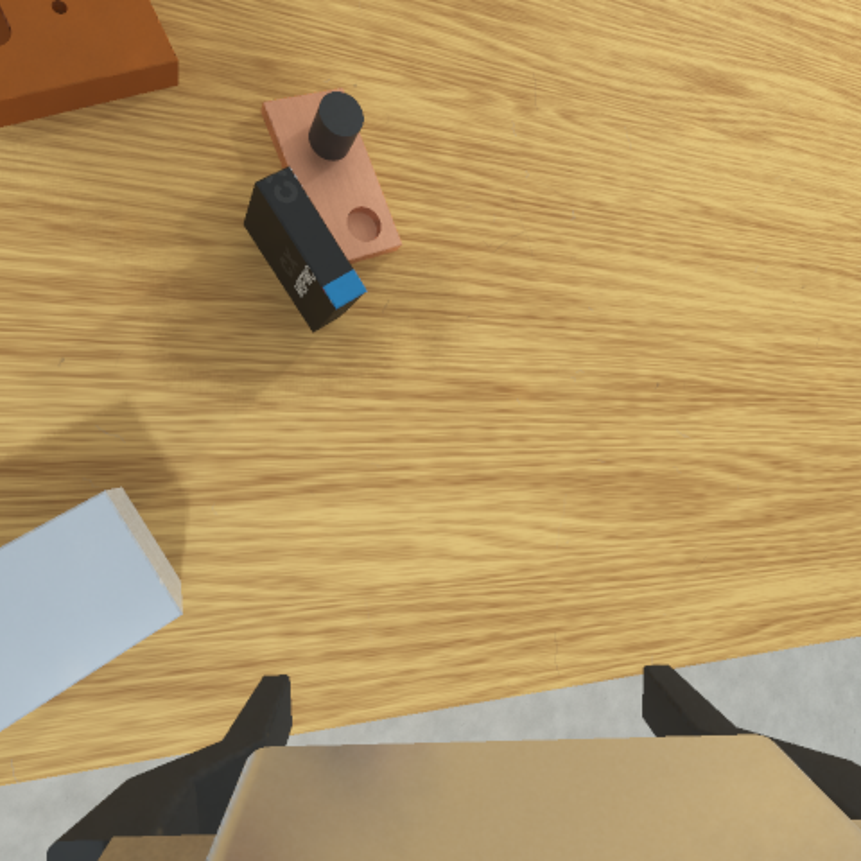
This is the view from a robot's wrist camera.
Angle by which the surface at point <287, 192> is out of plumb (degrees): 90°
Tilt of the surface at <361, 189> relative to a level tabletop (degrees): 0°
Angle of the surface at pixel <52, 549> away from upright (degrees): 90°
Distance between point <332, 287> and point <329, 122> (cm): 8 cm
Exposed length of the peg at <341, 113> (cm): 2 cm
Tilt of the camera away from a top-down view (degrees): 24°
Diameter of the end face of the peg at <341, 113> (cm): 2 cm
